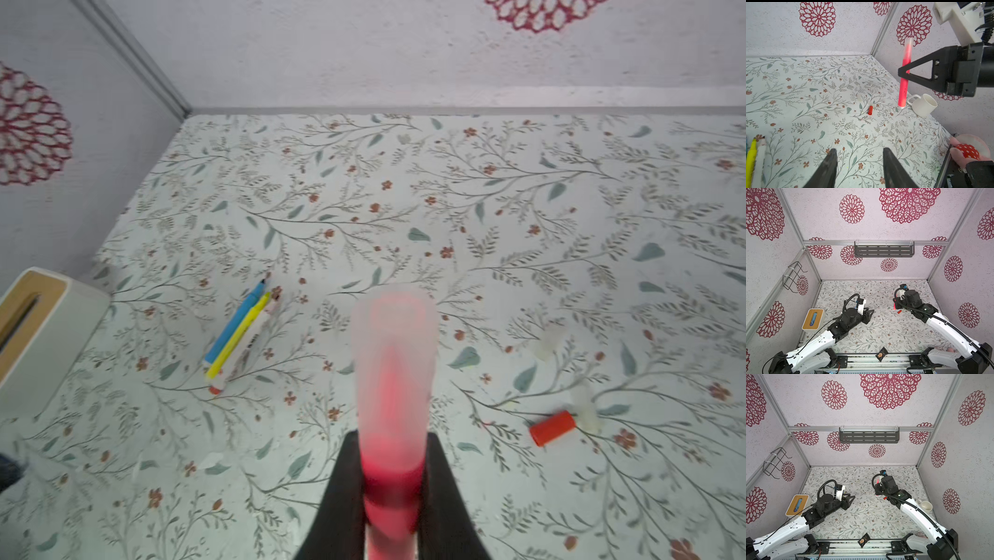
**Question:** At what distance from the camera does the pale-bodied pen seen at (x=242, y=347) appear?
**Answer:** 40.4 centimeters.

**Question:** I'd like the distance from the camera to the spot at (x=505, y=441).
**Answer:** 29.3 centimeters.

**Question:** Estimate the distance between the camera and the spot at (x=322, y=141).
**Answer:** 54.0 centimeters.

**Question:** How far does the camera sit from the spot at (x=181, y=315)?
**Answer:** 47.3 centimeters.

**Question:** Please tell me whether the spot at (x=223, y=227) or the spot at (x=143, y=492) is farther from the camera.
**Answer:** The spot at (x=223, y=227).

**Question:** The spot at (x=451, y=94) — depth?
**Answer:** 50.0 centimeters.

